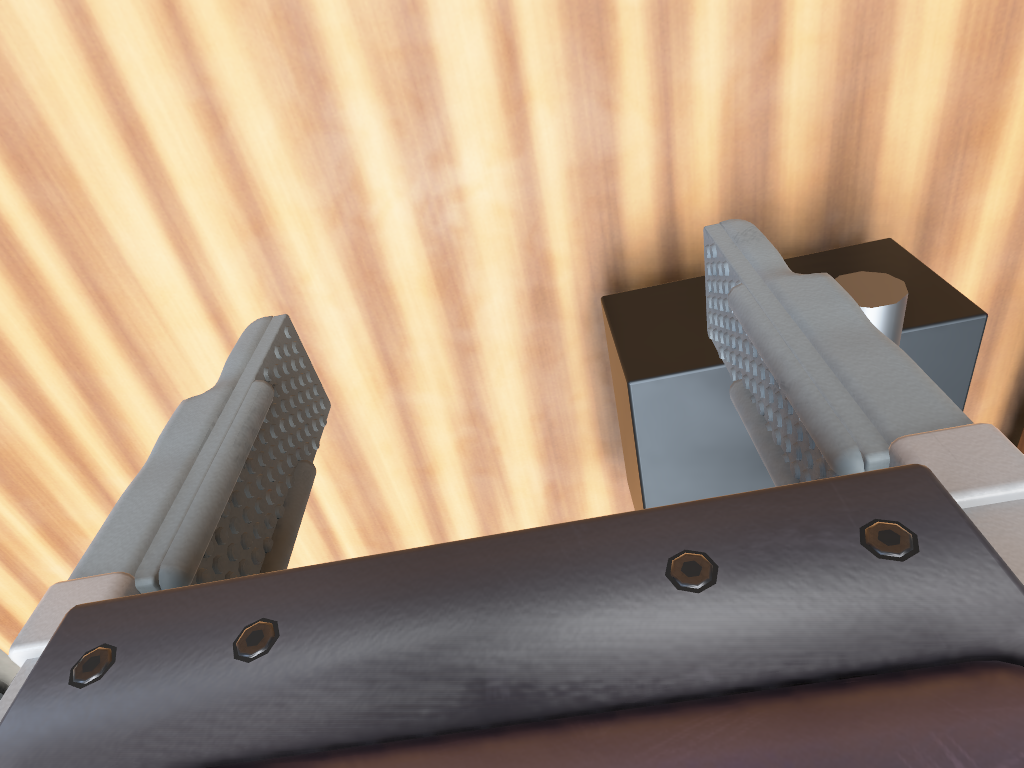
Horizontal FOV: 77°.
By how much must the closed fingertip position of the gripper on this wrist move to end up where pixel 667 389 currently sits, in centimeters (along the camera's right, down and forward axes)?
(7.9, 1.7, 16.5)

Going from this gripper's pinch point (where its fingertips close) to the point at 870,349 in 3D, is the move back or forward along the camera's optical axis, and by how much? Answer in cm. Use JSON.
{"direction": "back", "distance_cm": 5.8}

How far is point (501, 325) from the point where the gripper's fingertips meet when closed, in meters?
0.269

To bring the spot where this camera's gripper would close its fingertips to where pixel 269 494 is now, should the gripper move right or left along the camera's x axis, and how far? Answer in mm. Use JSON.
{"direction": "left", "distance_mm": 44}

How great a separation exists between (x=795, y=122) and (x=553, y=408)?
231 mm

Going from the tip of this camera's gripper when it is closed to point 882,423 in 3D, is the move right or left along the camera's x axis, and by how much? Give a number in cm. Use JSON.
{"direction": "right", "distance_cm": 5.0}

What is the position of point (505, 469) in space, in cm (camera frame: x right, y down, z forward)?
(-0.5, 6.6, 49.6)

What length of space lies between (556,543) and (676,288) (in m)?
0.331

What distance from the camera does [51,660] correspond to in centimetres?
6.8

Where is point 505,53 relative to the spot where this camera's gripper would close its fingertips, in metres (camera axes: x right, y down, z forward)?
(-0.001, -0.153, 0.174)

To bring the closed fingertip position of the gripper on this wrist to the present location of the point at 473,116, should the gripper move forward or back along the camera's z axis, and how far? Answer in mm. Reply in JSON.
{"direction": "forward", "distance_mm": 191}

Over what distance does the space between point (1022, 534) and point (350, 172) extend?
351 millimetres

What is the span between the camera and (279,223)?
1.229 feet

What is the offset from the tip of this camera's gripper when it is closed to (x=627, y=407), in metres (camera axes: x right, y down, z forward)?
(0.063, 0.027, 0.189)

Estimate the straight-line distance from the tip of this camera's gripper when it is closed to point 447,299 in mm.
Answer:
261

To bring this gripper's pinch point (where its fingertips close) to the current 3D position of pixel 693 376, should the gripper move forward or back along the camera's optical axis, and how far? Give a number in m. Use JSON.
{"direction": "forward", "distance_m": 0.161}

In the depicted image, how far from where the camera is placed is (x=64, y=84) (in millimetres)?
328

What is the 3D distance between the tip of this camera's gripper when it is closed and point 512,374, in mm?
291

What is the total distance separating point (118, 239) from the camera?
1.236ft

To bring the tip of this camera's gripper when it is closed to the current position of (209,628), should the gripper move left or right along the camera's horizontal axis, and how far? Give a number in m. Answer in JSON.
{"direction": "left", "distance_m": 0.029}
